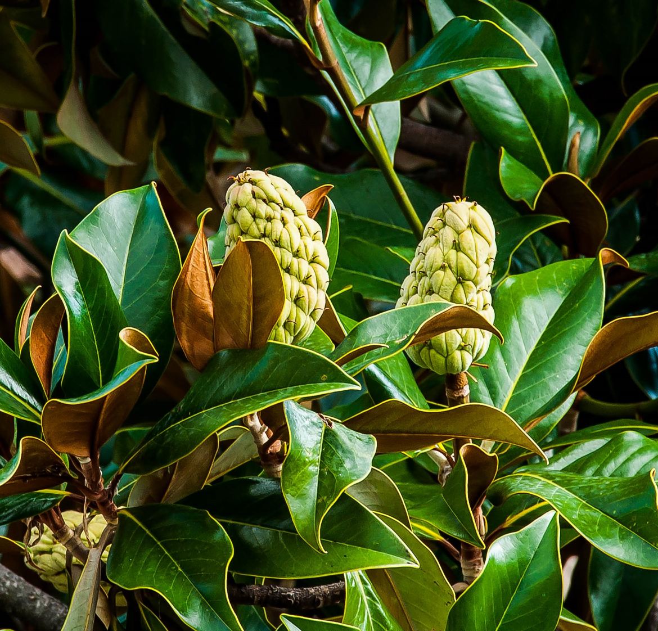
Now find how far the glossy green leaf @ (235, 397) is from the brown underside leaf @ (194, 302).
6.5 cm
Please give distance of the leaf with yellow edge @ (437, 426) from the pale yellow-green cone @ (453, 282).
8.5 cm
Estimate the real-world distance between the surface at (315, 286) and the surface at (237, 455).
16.8 cm
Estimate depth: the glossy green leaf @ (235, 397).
67.7 cm
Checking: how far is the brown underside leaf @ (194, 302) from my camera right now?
70.6 cm
